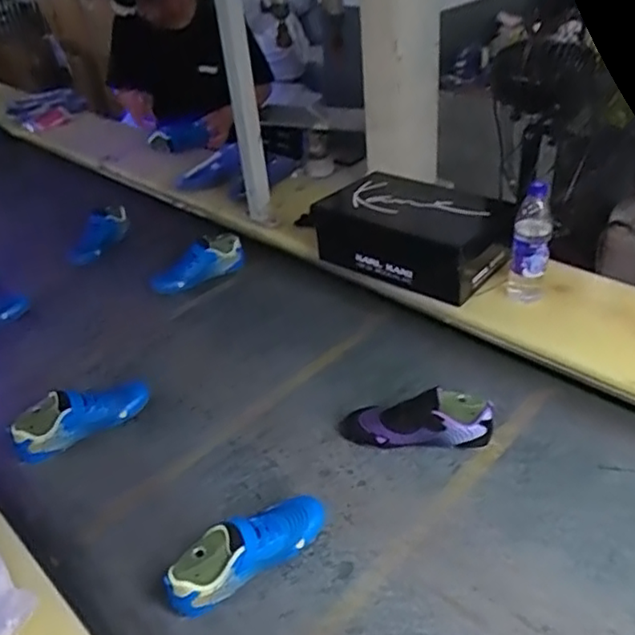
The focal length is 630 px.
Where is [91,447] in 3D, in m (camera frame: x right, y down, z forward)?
(-0.362, 0.209, 1.011)

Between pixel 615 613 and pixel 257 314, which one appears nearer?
pixel 615 613

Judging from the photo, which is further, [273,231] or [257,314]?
[273,231]

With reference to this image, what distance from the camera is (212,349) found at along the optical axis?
1.249 m

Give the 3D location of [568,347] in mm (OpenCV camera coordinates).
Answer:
(451, 54, 1135)

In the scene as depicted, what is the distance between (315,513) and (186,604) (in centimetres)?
20.6

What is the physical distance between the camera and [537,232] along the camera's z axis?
1168 millimetres

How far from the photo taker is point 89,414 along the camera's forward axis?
3.327 feet

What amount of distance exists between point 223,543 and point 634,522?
547 millimetres

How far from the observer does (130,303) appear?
52.93 inches

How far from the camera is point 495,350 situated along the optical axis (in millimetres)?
1142

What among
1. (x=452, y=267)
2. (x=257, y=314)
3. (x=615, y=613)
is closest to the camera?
(x=615, y=613)

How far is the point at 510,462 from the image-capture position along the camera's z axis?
959mm

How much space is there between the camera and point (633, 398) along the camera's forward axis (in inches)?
40.00

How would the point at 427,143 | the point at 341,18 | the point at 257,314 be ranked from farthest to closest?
the point at 341,18
the point at 427,143
the point at 257,314

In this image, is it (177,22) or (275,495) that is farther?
(177,22)

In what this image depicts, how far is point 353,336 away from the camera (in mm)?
1230

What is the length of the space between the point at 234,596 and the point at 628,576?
49.2cm

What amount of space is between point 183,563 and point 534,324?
0.776 meters

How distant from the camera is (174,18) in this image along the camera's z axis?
2.377 metres

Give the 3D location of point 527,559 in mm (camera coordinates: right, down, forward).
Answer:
(269, 311, 811)

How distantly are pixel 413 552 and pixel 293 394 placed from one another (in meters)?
0.358

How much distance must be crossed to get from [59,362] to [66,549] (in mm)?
464
